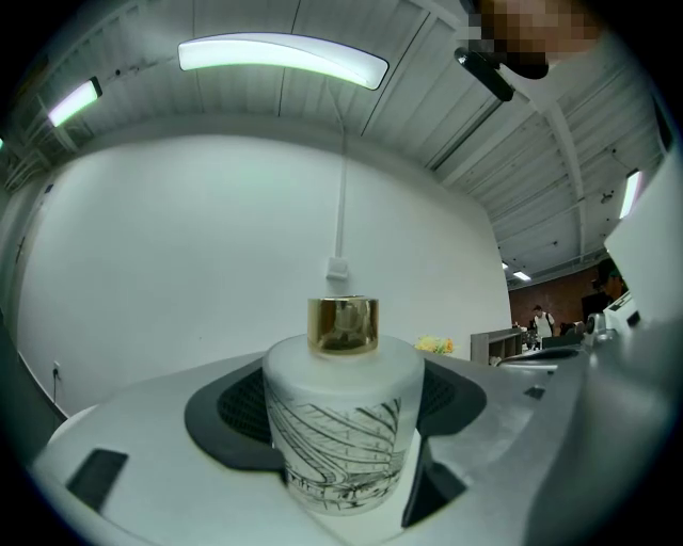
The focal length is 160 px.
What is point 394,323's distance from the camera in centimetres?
72.2

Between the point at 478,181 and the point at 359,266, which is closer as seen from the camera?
the point at 359,266

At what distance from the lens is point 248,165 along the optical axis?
685mm

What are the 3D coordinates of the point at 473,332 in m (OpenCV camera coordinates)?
(0.924, 0.413, 0.905)

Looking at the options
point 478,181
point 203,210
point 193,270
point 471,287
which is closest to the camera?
point 193,270

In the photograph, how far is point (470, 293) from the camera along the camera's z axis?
38.49 inches

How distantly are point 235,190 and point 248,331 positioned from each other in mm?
639

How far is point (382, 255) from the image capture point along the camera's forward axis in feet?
2.61

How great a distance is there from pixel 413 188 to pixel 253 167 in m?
1.06

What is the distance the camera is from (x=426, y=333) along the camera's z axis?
76.9 centimetres

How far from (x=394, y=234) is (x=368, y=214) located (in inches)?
7.03

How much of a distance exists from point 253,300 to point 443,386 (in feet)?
2.07

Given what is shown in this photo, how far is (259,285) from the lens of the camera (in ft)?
1.91

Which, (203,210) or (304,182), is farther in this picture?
(304,182)

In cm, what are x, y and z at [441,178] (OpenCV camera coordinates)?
(91.9, -87.3, 121.4)

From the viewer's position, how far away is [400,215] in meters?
0.92

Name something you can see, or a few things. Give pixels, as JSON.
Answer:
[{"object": "gold cap", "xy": [343, 324]}, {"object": "small bottle", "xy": [343, 427]}]

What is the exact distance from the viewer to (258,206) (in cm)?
65.5
